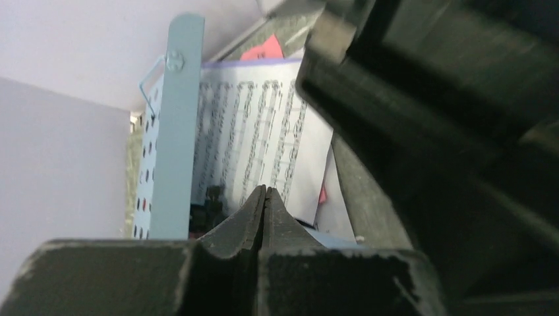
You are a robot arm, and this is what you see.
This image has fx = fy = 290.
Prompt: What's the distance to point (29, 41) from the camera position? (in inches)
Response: 15 in

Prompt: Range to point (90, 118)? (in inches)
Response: 20 in

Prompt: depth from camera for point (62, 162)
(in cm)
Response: 46 cm

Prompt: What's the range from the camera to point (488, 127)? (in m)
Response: 0.06 m

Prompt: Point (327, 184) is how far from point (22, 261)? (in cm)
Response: 44 cm

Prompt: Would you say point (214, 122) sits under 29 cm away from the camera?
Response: no

